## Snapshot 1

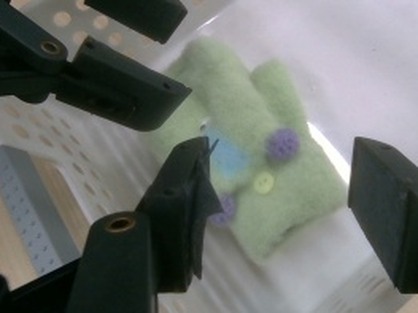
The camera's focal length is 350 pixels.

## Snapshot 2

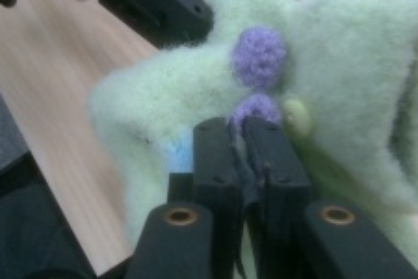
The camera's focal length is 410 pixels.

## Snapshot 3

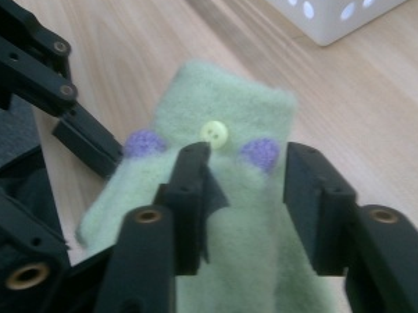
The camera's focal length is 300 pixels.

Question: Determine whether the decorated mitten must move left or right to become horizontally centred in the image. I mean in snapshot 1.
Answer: left

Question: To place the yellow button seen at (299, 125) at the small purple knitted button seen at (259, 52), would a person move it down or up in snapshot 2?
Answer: up

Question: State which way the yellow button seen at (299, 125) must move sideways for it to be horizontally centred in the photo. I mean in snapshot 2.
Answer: left

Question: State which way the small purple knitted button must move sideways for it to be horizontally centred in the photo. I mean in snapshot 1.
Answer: left

